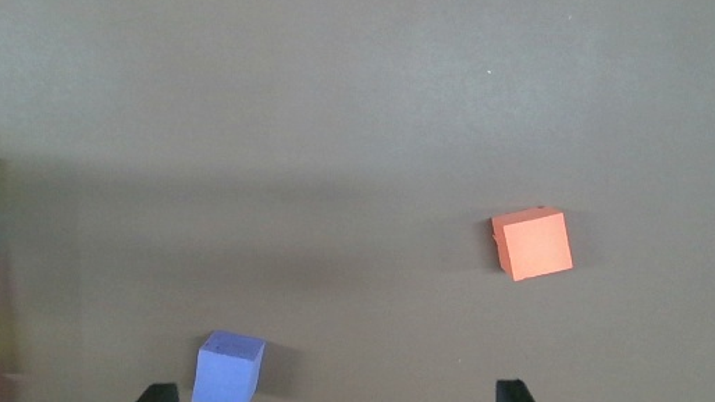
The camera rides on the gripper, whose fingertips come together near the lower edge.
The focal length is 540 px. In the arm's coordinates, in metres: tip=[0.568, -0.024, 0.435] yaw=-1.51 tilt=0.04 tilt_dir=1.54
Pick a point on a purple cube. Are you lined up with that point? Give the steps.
Purple cube: pixel (228, 369)
Where the gripper would land: (377, 202)
Error right in the image ≈ -0.158 m
Error up in the image ≈ -0.169 m
Image right, in the arm's axes = (cos(yaw), sin(yaw)) = (cos(-1.51), sin(-1.51)) = (0.061, -0.998)
Image up, in the arm's axes = (-sin(yaw), cos(yaw)) = (0.998, 0.061)
Move = error right × image right + error up × image up = -0.158 × (0.061, -0.998) + (-0.169) × (0.998, 0.061) = (-0.178, 0.147) m
New position = tip + move = (0.568, -0.024) + (-0.178, 0.147) = (0.390, 0.123) m
Length of the move = √((-0.178)² + 0.147²) = 0.231 m
Lined up (within 0.02 m)? 0.231 ≥ 0.02, so no
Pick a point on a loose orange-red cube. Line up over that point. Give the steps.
Loose orange-red cube: pixel (533, 244)
Where the gripper would land: (377, 202)
Error right in the image ≈ 0.157 m
Error up in the image ≈ -0.036 m
Image right, in the arm's axes = (cos(yaw), sin(yaw)) = (cos(-1.51), sin(-1.51)) = (0.061, -0.998)
Image up, in the arm's axes = (-sin(yaw), cos(yaw)) = (0.998, 0.061)
Move = error right × image right + error up × image up = 0.157 × (0.061, -0.998) + (-0.036) × (0.998, 0.061) = (-0.026, -0.159) m
New position = tip + move = (0.568, -0.024) + (-0.026, -0.159) = (0.542, -0.183) m
Length of the move = √((-0.026)² + (-0.159)²) = 0.161 m
Lined up already (within 0.02 m)? 0.161 ≥ 0.02, so no
